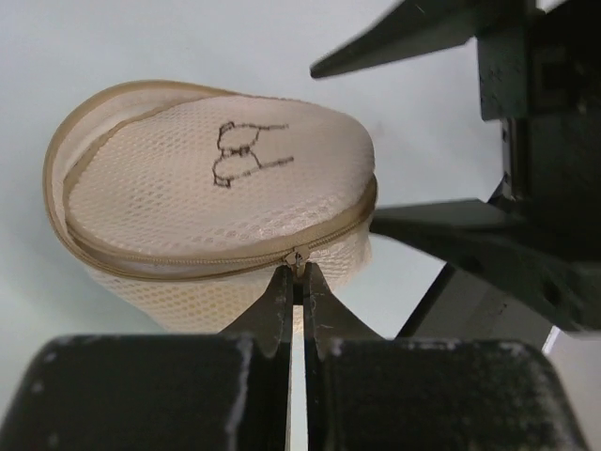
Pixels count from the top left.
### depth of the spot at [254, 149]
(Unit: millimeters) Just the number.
160

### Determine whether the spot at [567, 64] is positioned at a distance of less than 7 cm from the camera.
No

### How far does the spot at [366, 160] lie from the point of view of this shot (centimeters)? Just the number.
16.1

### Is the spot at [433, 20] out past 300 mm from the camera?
No

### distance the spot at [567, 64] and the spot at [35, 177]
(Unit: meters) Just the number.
0.281

